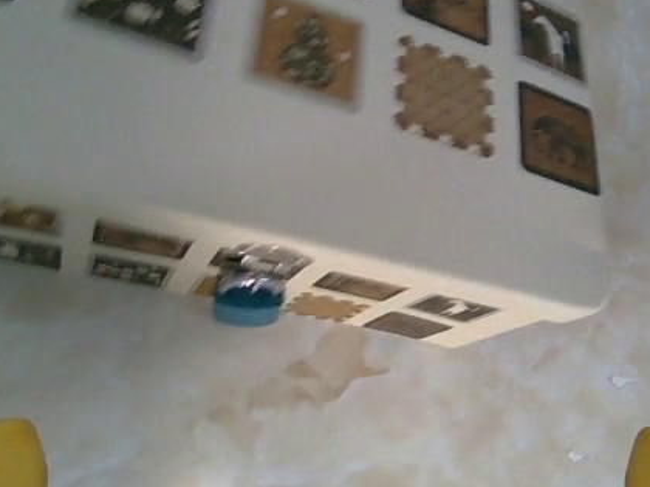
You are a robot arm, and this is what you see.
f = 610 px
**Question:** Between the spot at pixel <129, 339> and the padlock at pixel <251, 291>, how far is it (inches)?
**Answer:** 2.0 inches

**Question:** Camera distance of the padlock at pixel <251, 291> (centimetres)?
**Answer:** 21.2 centimetres

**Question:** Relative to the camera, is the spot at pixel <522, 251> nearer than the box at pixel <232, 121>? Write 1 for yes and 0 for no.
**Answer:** 0

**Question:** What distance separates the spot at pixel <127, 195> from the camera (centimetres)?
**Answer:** 15.3 centimetres

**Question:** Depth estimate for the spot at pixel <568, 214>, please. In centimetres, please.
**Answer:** 21.6 centimetres

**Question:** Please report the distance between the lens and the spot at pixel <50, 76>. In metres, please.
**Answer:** 0.155 metres

